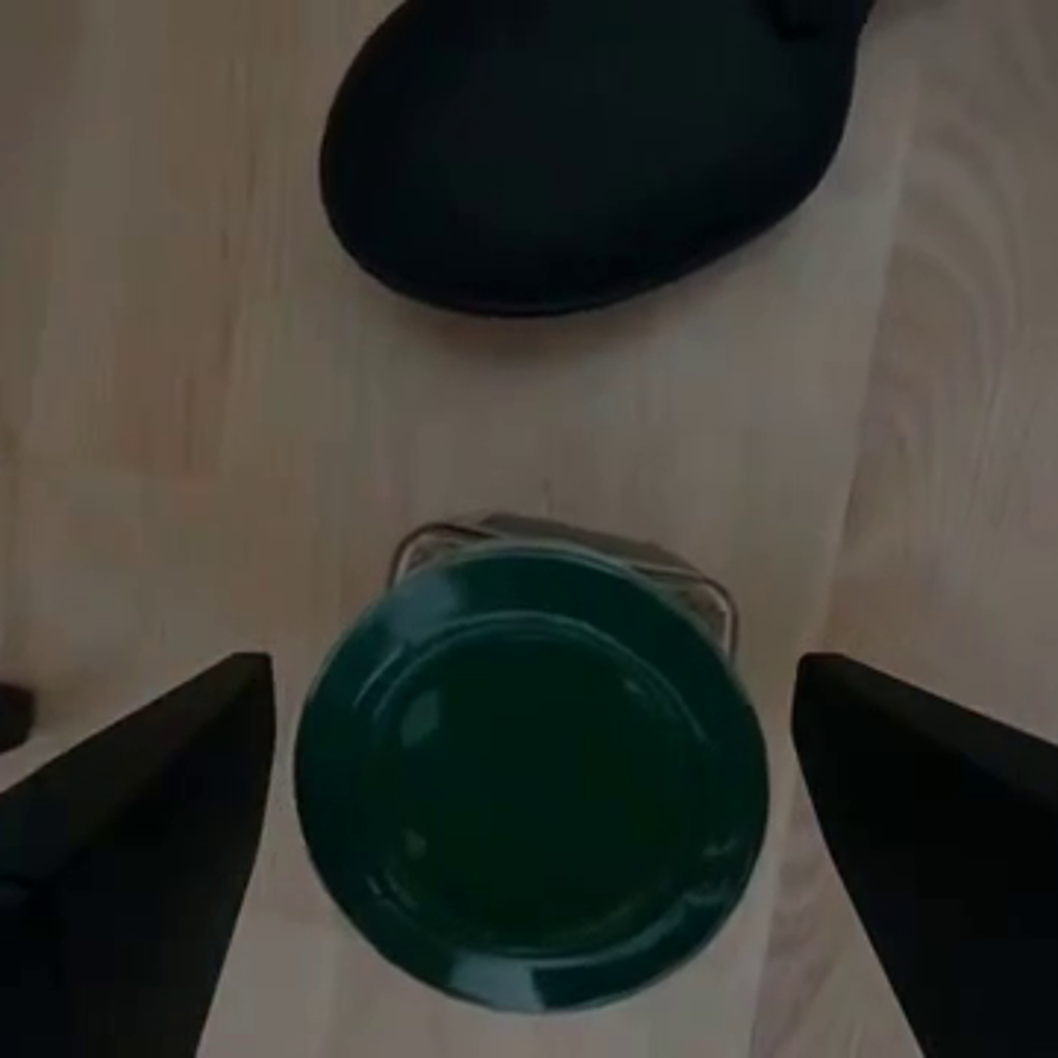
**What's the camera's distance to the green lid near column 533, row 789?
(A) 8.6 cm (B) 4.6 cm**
(A) 8.6 cm

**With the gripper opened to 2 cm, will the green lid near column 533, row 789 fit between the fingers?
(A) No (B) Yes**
(A) No

